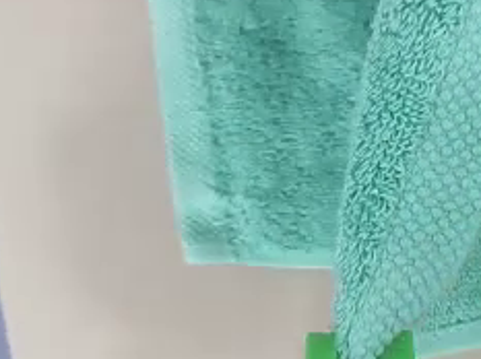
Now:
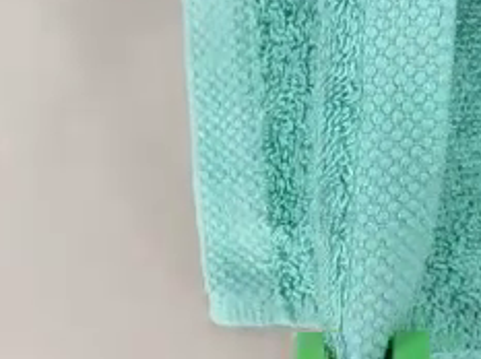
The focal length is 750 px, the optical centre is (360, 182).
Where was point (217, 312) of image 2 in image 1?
[189, 256]
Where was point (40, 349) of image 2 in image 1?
[76, 289]
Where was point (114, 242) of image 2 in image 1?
[122, 210]
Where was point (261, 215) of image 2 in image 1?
[212, 188]
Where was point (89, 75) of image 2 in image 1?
[102, 99]
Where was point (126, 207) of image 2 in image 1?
[129, 186]
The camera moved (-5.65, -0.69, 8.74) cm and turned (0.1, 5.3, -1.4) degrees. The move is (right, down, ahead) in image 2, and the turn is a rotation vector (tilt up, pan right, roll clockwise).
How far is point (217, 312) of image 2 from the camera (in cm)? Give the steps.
Same point in image 1: (189, 256)
Lens distortion: small
With the camera's turn undone = (189, 256) rotated by (-0.1, -5.3, 1.4) degrees = (112, 254)
Disparity in x = 112 - 217 = -105 px
Pixels from centre = 112 - 360 = -248 px
Depth = (focal length * move right - pixels from centre * move ahead) / disparity = (750 * (-5.65) - (-248) * 8.74) / (-105) = (-4237.5 - (-2167.52)) / (-105) = -2069.98 / (-105) = 19.7 cm
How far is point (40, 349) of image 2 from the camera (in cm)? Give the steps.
Same point in image 1: (76, 289)
Lens distortion: too large to triangulate
Estimated depth ~ 21.3 cm
